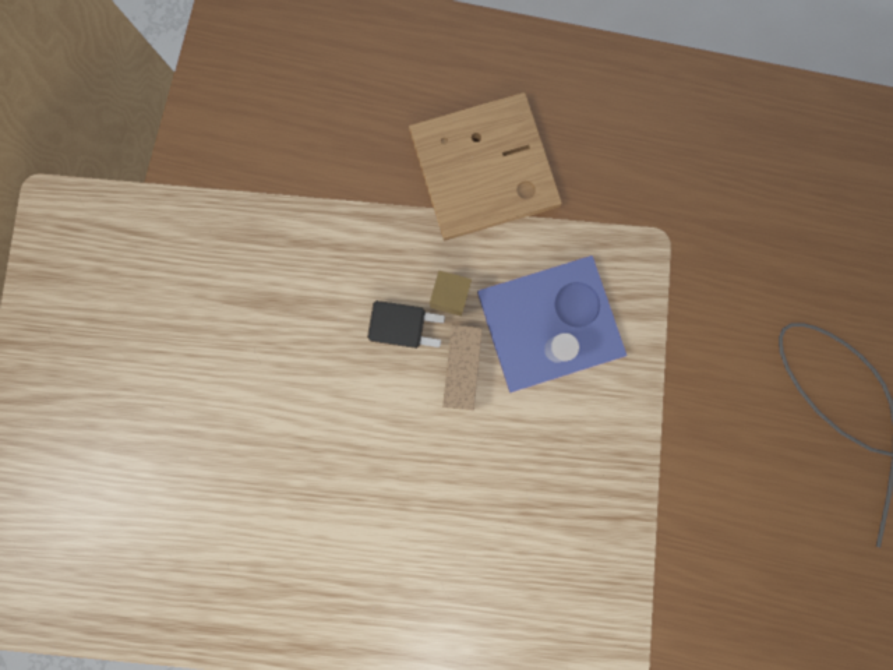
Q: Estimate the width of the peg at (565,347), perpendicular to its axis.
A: 23 mm
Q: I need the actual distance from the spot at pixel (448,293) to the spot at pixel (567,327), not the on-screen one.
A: 111 mm
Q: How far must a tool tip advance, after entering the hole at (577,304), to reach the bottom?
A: 7 mm
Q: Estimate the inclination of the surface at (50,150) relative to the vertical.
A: 0°
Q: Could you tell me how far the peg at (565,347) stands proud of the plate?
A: 31 mm
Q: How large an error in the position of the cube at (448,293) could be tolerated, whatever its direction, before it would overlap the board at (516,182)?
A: 34 mm
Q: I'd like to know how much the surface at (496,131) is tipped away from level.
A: 0°
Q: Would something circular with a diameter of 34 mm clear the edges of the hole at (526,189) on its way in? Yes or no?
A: no
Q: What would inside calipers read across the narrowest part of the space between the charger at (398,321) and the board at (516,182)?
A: 66 mm
